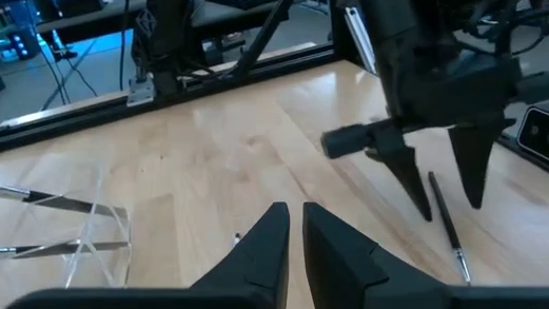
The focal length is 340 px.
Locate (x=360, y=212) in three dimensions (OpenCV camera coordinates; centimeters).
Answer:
(8.2, 5.5, 32.9)

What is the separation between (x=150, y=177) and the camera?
1.423 feet

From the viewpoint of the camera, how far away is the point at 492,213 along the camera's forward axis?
0.305 metres

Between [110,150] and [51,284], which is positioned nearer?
[51,284]

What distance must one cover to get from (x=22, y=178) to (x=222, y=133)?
11.93 inches

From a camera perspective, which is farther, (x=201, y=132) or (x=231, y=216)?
(x=201, y=132)

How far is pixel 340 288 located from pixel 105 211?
1.183 ft

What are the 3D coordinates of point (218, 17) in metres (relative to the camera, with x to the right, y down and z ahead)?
(-0.162, -0.395, 0.974)

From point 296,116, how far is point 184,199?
0.708 feet

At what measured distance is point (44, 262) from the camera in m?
0.334

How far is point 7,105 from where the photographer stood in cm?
297.6

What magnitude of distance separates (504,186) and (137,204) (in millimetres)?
384

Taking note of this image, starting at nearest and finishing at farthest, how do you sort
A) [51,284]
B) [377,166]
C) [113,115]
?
[51,284] → [377,166] → [113,115]

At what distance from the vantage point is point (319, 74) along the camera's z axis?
64.5cm

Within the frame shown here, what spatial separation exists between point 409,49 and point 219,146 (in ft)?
0.951

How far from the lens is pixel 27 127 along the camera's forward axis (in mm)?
619

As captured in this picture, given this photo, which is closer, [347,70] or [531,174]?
[531,174]

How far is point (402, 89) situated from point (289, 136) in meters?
0.226

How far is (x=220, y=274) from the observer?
0.203ft

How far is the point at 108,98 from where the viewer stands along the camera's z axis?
691mm

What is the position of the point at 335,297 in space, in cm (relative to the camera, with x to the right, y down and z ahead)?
(1.3, 3.1, 7.4)

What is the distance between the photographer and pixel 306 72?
2.169 feet

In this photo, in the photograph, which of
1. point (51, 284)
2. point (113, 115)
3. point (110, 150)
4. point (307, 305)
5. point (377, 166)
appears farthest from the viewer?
point (113, 115)
